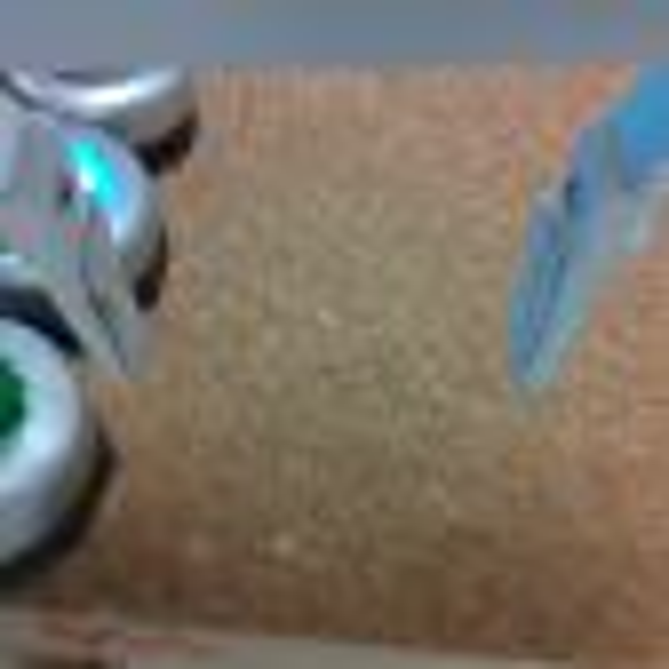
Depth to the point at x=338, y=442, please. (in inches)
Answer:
10.3in
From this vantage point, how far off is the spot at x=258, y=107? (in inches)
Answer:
14.0in
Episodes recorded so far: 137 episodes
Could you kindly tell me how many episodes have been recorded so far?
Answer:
So far, 137 episodes have been recorded.
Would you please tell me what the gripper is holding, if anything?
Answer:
Nothing, it's empty
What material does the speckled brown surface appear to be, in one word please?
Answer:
Cork
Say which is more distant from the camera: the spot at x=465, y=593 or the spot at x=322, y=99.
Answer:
the spot at x=322, y=99
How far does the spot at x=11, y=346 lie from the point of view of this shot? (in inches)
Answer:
9.2in
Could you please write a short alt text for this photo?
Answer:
An open two-fingered gripper hovers above a speckled brown surface with rounded silvery objects on the left.
